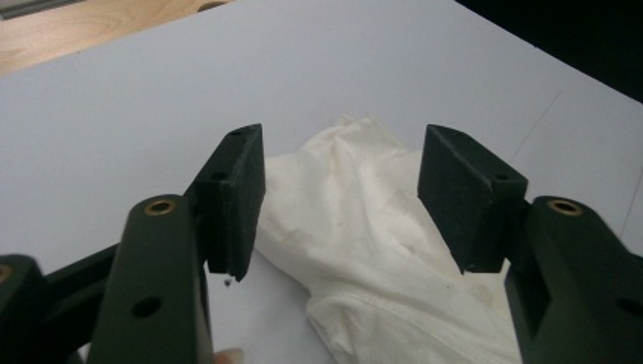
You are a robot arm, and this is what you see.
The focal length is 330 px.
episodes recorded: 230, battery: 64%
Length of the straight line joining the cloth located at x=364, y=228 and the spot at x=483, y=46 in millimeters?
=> The distance of the cloth located at x=364, y=228 from the spot at x=483, y=46 is about 290mm.
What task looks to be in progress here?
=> Picking up or handling a cloth
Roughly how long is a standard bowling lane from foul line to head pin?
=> It's about 18.3 m, or 60 feet.
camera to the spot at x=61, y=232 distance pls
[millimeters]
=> In camera coordinates, the spot at x=61, y=232 has a depth of 176mm.
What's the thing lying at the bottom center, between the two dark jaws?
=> It's a crumpled piece of white cloth.
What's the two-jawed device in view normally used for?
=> Gripping and holding objects
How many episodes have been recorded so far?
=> 230 episodes have been recorded so far.
